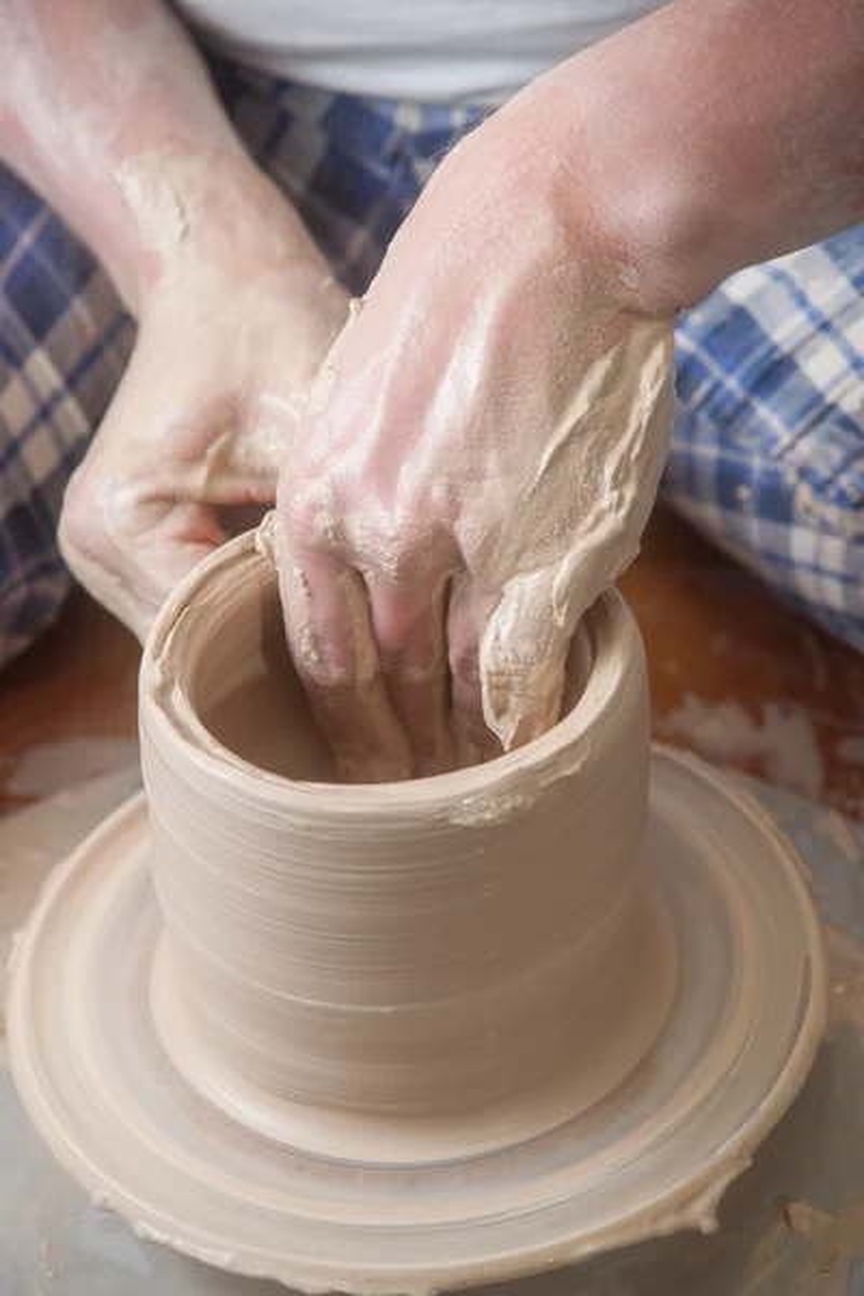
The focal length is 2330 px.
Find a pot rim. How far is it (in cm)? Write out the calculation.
Position in the image: (389, 795)
Edge pixels: (139, 692), (627, 709)
Span in the image = √((627 − 139)² + (709 − 692)²) = 488 px
Physical span ≈ 13.4 cm
Depth = focal length × physical span ÷ span in the image = 2330 × 13.4 ÷ 488 = 64.0 cm
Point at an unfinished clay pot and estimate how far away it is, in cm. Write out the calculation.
Position in the image: (396, 886)
Edge pixels: (141, 735), (655, 1029)
Span in the image = √((655 − 141)² + (1029 − 735)²) = 592 px
Physical span ≈ 16.6 cm
Depth = focal length × physical span ÷ span in the image = 2330 × 16.6 ÷ 592 = 65.3 cm
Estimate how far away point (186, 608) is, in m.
0.68
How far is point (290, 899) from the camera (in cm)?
63.2
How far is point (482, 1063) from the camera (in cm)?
66.6
